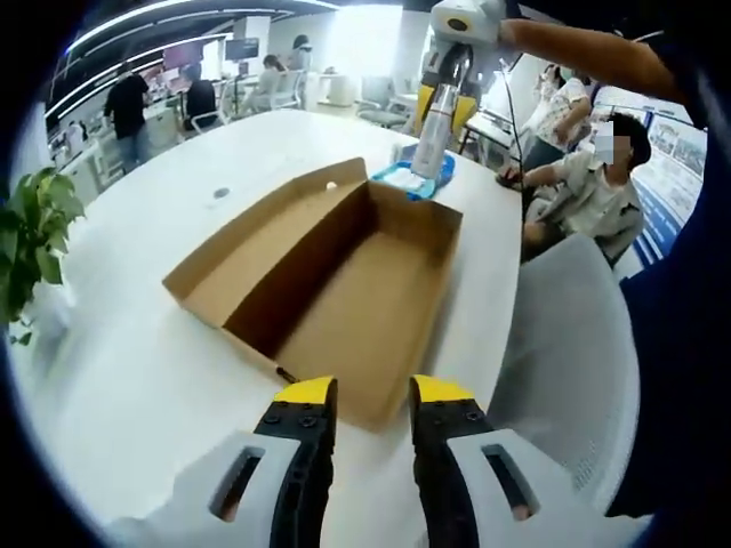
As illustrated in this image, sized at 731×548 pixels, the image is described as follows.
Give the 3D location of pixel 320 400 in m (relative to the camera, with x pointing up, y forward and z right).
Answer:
(-0.051, 0.084, -0.021)

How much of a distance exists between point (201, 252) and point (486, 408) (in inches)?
16.57

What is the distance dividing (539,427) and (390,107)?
3209 mm

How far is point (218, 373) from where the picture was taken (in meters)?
0.212

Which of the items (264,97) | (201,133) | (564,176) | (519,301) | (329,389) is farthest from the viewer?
(264,97)

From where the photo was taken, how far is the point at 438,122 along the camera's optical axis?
22.4 cm

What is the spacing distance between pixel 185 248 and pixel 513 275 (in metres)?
0.581

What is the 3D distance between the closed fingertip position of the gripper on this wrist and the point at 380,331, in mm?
158

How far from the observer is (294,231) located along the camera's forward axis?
0.852ft

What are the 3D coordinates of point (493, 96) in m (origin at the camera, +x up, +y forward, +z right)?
(2.428, 2.365, 1.659)

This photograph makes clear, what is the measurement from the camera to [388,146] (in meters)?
0.695

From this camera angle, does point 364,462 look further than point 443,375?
No

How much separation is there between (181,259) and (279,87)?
9.802ft

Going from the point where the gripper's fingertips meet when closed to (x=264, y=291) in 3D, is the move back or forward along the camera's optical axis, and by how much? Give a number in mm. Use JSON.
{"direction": "forward", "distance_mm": 86}

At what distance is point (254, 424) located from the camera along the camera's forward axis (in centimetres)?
18.7

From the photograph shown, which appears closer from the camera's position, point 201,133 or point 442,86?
point 442,86

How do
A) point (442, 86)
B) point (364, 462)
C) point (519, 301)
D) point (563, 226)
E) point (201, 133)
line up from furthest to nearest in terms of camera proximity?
1. point (201, 133)
2. point (563, 226)
3. point (519, 301)
4. point (442, 86)
5. point (364, 462)

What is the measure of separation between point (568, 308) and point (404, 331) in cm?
24.6

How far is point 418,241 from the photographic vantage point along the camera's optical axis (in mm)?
379

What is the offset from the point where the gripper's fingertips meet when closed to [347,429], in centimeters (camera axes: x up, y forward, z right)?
(-10.8, 7.9, -2.4)

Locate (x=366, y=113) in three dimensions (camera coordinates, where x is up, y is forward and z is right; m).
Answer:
(1.793, 2.308, -0.091)

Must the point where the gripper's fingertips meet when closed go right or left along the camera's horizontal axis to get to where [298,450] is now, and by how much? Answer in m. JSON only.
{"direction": "left", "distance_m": 0.019}

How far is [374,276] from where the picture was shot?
1.098ft

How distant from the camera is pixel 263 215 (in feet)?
1.184

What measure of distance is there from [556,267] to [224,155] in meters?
0.854

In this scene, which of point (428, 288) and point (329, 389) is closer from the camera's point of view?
point (329, 389)

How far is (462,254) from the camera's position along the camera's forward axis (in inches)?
15.90
